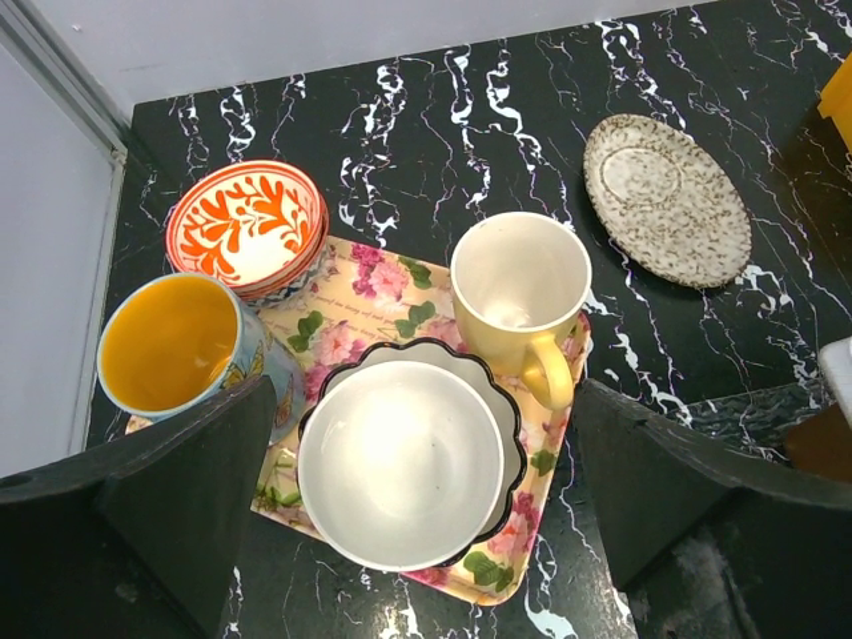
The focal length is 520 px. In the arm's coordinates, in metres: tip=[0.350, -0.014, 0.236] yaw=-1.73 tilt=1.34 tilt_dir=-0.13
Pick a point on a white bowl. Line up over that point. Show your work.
White bowl: pixel (401, 446)
Going straight down, the gripper lands at: (454, 495)
Error right in the picture ~ -0.035 m
Error up in the picture ~ 0.033 m
Picture right, in the arm's axes = (cos(yaw), sin(yaw)) = (cos(-1.73), sin(-1.73)) = (-0.159, -0.987)
Picture up, in the arm's axes = (-sin(yaw), cos(yaw)) = (0.987, -0.159)
Move = error right * picture right + error up * picture up = -0.035 * (-0.159, -0.987) + 0.033 * (0.987, -0.159) = (0.038, 0.029) m
Target = tip + move = (0.350, -0.014) + (0.038, 0.029) = (0.388, 0.015) m
Distance to move = sqrt(0.038**2 + 0.029**2) = 0.048 m
Lined up before the move (within 0.02 m)? 0.048 >= 0.02, so no
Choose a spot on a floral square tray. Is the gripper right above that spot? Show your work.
Floral square tray: pixel (370, 296)
Going straight down, the gripper lands at: (454, 495)
Error right in the picture ~ -0.067 m
Error up in the picture ~ 0.157 m
Picture right, in the arm's axes = (cos(yaw), sin(yaw)) = (cos(-1.73), sin(-1.73)) = (-0.159, -0.987)
Picture up, in the arm's axes = (-sin(yaw), cos(yaw)) = (0.987, -0.159)
Move = error right * picture right + error up * picture up = -0.067 * (-0.159, -0.987) + 0.157 * (0.987, -0.159) = (0.166, 0.041) m
Target = tip + move = (0.350, -0.014) + (0.166, 0.041) = (0.516, 0.027) m
Distance to move = sqrt(0.166**2 + 0.041**2) = 0.171 m
Lined up (within 0.02 m)? 0.171 >= 0.02, so no
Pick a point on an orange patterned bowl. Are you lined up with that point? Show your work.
Orange patterned bowl: pixel (246, 226)
Going straight down, the gripper lands at: (454, 495)
Error right in the picture ~ -0.166 m
Error up in the picture ~ 0.209 m
Picture right, in the arm's axes = (cos(yaw), sin(yaw)) = (cos(-1.73), sin(-1.73)) = (-0.159, -0.987)
Picture up, in the arm's axes = (-sin(yaw), cos(yaw)) = (0.987, -0.159)
Move = error right * picture right + error up * picture up = -0.166 * (-0.159, -0.987) + 0.209 * (0.987, -0.159) = (0.233, 0.131) m
Target = tip + move = (0.350, -0.014) + (0.233, 0.131) = (0.583, 0.117) m
Distance to move = sqrt(0.233**2 + 0.131**2) = 0.267 m
Lined up (within 0.02 m)? 0.267 >= 0.02, so no
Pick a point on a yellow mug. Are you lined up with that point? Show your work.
Yellow mug: pixel (519, 266)
Going straight down, the gripper lands at: (454, 495)
Error right in the picture ~ 0.047 m
Error up in the picture ~ 0.142 m
Picture right, in the arm's axes = (cos(yaw), sin(yaw)) = (cos(-1.73), sin(-1.73)) = (-0.159, -0.987)
Picture up, in the arm's axes = (-sin(yaw), cos(yaw)) = (0.987, -0.159)
Move = error right * picture right + error up * picture up = 0.047 * (-0.159, -0.987) + 0.142 * (0.987, -0.159) = (0.133, -0.069) m
Target = tip + move = (0.350, -0.014) + (0.133, -0.069) = (0.483, -0.083) m
Distance to move = sqrt(0.133**2 + (-0.069)**2) = 0.150 m
Lined up (within 0.02 m)? 0.150 >= 0.02, so no
